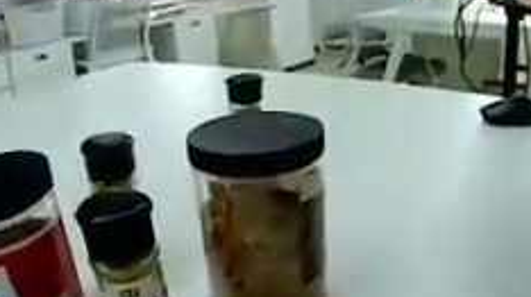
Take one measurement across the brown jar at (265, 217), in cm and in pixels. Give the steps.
Physical size ≈ 7.3 cm
Edge pixels: (203, 217), (323, 217)
Apparent size = 323 - 203 = 120 px
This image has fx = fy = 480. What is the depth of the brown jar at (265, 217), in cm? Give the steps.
Depth = focal length · physical size / apparent size = 480 · 7.3 / 120 = 29.2 cm
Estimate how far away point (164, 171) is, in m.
0.568
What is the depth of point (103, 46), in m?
2.721
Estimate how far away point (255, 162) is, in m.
0.261
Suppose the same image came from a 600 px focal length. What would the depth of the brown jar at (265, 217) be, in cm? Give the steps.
Depth = focal length · physical size / apparent size = 600 · 7.3 / 120 = 36.5 cm
